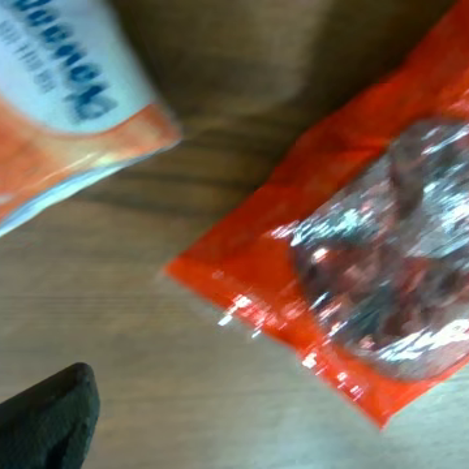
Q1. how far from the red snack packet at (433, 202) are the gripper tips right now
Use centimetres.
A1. 5.7 centimetres

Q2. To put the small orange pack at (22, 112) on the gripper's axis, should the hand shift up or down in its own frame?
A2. up

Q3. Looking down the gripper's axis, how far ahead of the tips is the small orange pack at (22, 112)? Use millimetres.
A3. 10 millimetres

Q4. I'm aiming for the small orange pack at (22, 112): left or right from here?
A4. left

